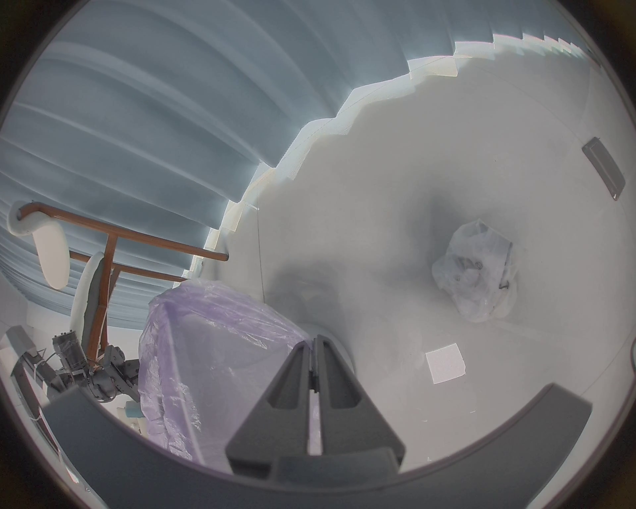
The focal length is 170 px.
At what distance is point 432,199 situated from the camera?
0.234 m

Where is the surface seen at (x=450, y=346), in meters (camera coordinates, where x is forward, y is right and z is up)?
(0.173, 0.178, -0.120)

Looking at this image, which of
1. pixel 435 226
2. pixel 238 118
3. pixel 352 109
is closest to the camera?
pixel 435 226

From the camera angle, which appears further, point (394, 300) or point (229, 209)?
point (229, 209)

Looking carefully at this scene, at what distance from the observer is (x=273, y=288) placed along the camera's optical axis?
1.311 ft

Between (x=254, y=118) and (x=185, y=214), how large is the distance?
419 millimetres

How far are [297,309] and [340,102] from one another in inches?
21.35

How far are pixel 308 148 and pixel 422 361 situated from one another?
22.64 inches

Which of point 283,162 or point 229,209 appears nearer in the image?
point 283,162

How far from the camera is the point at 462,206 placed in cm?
20.3

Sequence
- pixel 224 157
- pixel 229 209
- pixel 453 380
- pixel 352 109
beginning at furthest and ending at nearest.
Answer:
1. pixel 229 209
2. pixel 224 157
3. pixel 352 109
4. pixel 453 380

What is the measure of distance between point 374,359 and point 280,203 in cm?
43.6

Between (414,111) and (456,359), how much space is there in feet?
1.569

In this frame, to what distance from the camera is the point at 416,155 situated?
26.5 cm

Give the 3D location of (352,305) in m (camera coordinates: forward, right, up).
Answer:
(0.275, 0.060, -0.083)

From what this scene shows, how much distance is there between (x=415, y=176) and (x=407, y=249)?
135 millimetres

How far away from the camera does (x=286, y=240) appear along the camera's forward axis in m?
0.415

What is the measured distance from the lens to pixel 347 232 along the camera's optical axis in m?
0.317

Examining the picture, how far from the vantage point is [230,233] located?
0.632 meters

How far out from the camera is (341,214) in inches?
13.19

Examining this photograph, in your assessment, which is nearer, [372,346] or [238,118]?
[372,346]

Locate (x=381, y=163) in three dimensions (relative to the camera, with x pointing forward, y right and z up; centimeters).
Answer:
(30.7, 13.1, 18.4)

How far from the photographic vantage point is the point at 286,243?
16.21 inches
